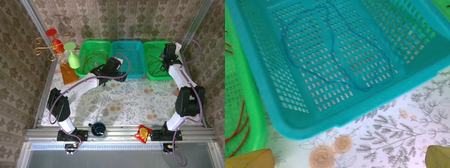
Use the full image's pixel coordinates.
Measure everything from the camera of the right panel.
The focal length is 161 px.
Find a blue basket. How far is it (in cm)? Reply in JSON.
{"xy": [348, 114], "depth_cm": 18.0}
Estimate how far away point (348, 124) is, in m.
0.281
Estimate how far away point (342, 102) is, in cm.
29.0
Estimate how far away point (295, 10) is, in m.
0.354
